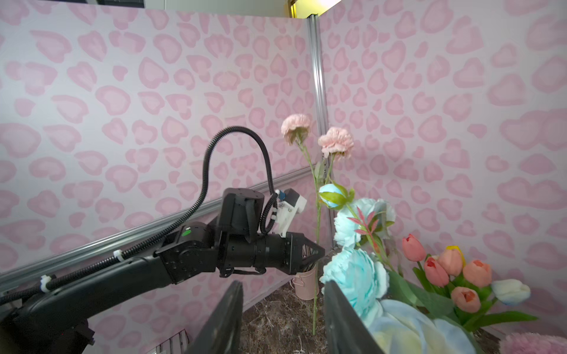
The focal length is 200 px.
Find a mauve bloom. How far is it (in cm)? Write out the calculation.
Position in the image: (465, 299)
Edges: (462, 310), (469, 289)
Span in the image = sqrt((469 - 462)^2 + (310 - 289)^2) = 22 px
Physical span: about 3.2 cm
Depth = focal length * physical span / span in the image = 200 * 3.2 / 22 = 29.1 cm
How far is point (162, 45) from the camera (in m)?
0.56
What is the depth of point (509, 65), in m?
0.42
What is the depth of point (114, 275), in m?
0.27
